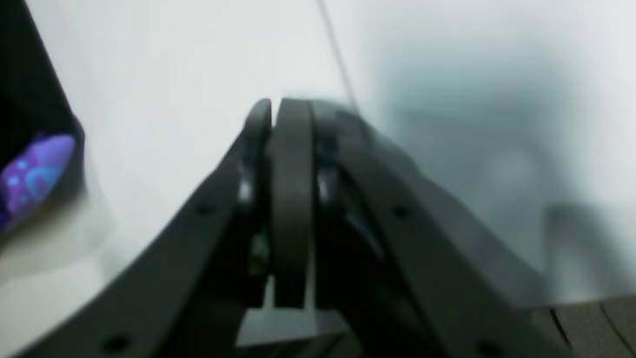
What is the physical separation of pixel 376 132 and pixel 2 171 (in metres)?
0.138

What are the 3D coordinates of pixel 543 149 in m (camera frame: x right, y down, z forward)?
(0.048, -0.006, 0.103)

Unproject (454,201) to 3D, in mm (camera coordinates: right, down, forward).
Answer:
(32, 5, 113)

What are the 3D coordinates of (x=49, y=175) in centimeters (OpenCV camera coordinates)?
(-9.5, -0.1, 16.4)

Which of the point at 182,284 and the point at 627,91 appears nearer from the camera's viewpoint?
the point at 182,284

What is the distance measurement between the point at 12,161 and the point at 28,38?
4.4 centimetres

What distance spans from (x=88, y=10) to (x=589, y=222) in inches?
6.03

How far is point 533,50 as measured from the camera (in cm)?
10.0

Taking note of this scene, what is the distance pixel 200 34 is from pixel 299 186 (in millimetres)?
69

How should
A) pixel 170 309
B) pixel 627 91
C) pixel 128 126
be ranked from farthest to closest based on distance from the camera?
1. pixel 128 126
2. pixel 627 91
3. pixel 170 309

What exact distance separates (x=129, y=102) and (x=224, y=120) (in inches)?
1.47

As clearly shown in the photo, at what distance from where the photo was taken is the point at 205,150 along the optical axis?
14.1cm

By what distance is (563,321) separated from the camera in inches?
30.47

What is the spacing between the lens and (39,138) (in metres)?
0.164

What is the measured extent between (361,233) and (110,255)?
0.119 m

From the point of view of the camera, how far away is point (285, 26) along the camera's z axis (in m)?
0.122

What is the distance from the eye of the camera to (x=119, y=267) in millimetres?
166

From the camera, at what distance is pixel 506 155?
4.17 inches

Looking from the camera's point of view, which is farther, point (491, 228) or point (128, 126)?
point (128, 126)

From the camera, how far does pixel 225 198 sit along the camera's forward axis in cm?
8.5

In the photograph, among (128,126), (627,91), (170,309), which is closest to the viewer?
(170,309)

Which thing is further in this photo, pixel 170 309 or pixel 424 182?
pixel 424 182

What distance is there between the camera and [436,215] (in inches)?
4.53
